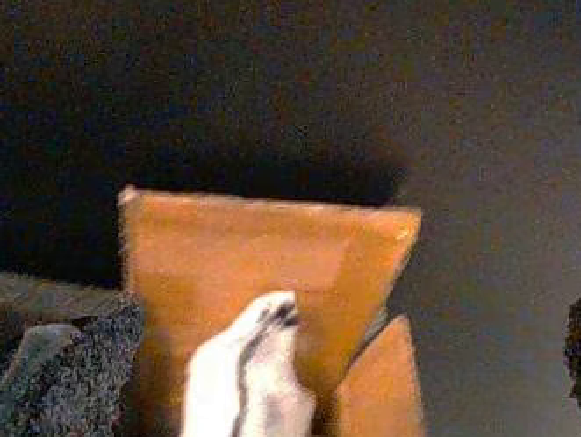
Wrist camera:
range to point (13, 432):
6.6 cm.
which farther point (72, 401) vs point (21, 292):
Point (21, 292).
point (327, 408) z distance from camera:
47.3 cm.
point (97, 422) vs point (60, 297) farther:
Point (60, 297).
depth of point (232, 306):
40.3 cm.
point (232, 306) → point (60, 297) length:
9.4 cm.
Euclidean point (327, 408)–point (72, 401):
41.0 cm.
